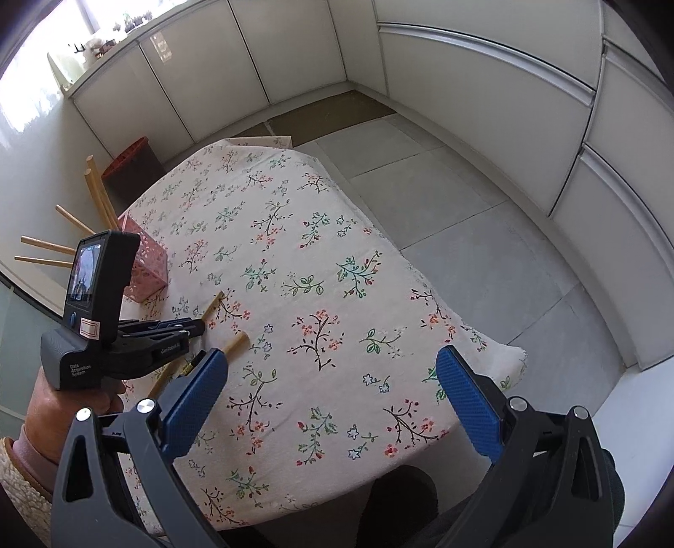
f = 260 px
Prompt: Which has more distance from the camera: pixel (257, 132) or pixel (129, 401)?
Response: Pixel (257, 132) lies farther out.

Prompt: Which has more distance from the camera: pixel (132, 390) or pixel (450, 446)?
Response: Pixel (450, 446) lies farther out.

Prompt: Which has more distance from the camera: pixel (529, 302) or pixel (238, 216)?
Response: Pixel (529, 302) lies farther out.

